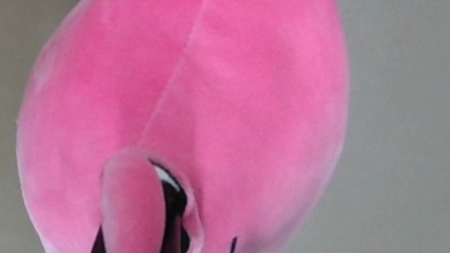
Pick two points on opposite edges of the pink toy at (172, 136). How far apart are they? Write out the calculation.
Real span ~ 12.3 cm
Edges: (61, 23), (281, 247)
Span in the image = sqrt((281 - 61)**2 + (247 - 23)**2) = 314 px
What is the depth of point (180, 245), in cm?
14.2
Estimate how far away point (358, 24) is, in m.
0.499
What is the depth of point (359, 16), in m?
0.494
